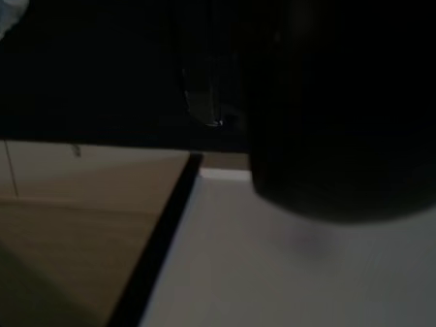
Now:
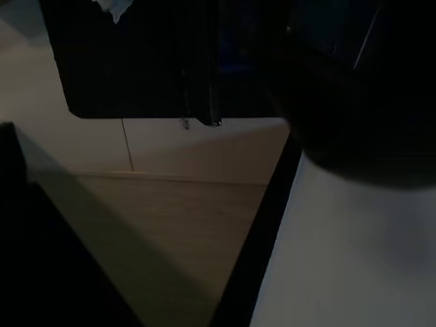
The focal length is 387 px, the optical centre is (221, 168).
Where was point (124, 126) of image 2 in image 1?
[7, 149]
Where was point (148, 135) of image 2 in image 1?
[35, 160]
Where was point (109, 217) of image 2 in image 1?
out of view
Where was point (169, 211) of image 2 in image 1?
[56, 240]
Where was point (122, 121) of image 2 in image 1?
[5, 144]
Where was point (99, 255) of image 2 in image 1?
out of view
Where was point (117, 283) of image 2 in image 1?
out of view
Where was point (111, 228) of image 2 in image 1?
out of view
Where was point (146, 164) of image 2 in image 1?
[32, 190]
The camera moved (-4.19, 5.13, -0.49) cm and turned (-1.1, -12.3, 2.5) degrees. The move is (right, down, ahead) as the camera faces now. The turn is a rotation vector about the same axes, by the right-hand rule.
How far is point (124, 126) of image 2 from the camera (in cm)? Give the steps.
In image 1: (7, 149)
Lens distortion: small
Corrected for the turn = (7, 149) rotated by (1.1, 12.3, -2.5) degrees = (104, 150)
Disparity in y = 150 - 126 = 24 px
Pixels from centre = 150 - 168 = -18 px
Depth = (focal length * move down - pixels from centre * move ahead) / disparity = (387 * 5.13 - (-18) * (-0.49)) / 24 = (1985.31 - 8.82) / 24 = 1976.49 / 24 = 82.4 cm
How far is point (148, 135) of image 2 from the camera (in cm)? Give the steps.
In image 1: (35, 160)
Lens distortion: small
Corrected for the turn = (35, 160) rotated by (1.1, 12.3, -2.5) degrees = (129, 159)
Disparity in y = 159 - 135 = 24 px
Pixels from centre = 159 - 168 = -9 px
Depth = (focal length * move down - pixels from centre * move ahead) / disparity = (387 * 5.13 - (-9) * (-0.49)) / 24 = (1985.31 - 4.41) / 24 = 1980.9 / 24 = 82.5 cm
